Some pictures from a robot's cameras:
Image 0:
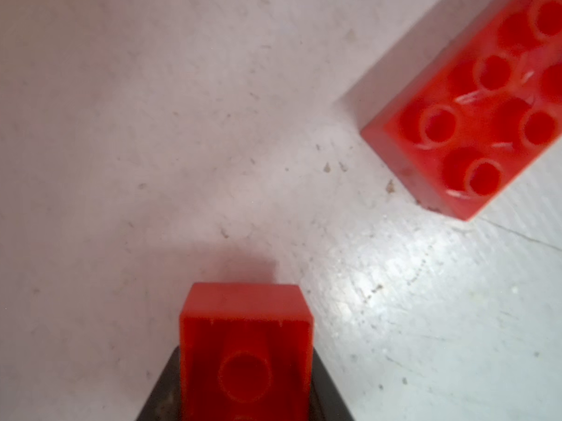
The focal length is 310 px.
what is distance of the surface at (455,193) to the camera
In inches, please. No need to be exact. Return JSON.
{"result_in": 3}
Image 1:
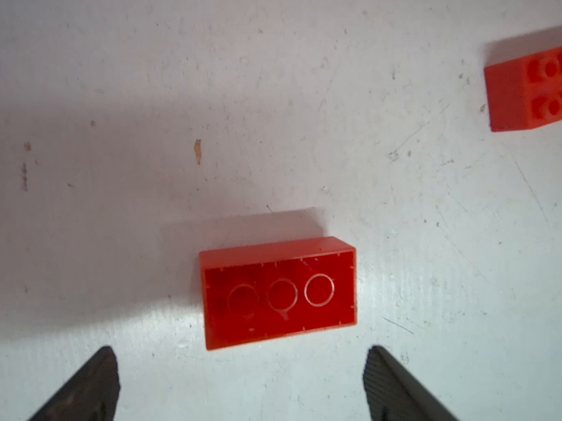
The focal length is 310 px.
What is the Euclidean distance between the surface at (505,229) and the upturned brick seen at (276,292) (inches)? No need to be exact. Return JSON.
{"result_in": 5}
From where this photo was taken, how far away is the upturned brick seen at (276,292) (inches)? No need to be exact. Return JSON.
{"result_in": 5}
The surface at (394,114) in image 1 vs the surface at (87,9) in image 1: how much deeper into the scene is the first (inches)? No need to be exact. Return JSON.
{"result_in": 2}
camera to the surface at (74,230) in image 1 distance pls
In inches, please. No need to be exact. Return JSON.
{"result_in": 5}
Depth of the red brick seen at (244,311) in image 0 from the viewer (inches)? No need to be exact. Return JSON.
{"result_in": 3}
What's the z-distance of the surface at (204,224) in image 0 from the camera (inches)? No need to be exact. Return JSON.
{"result_in": 4}
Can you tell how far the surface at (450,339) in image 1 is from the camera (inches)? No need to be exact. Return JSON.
{"result_in": 7}
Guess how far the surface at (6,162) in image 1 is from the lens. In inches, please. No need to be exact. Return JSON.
{"result_in": 4}
